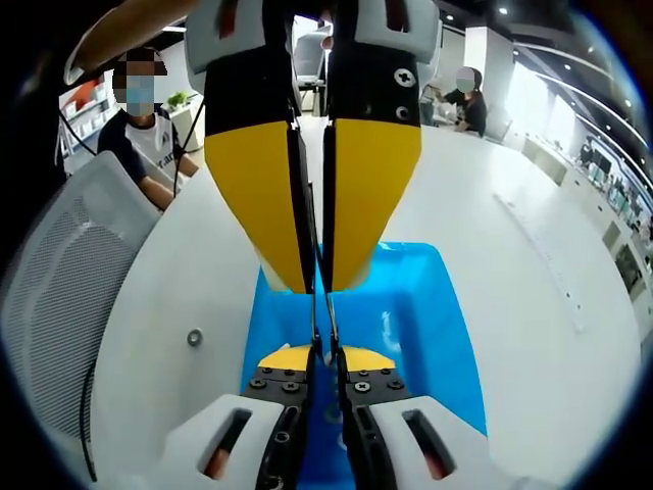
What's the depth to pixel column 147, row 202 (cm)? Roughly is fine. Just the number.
24
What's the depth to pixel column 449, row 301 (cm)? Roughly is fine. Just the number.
12
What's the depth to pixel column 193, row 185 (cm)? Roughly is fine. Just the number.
32
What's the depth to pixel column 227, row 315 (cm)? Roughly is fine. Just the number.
16
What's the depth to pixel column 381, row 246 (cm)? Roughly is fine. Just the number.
14
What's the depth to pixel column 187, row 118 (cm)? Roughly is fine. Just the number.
202
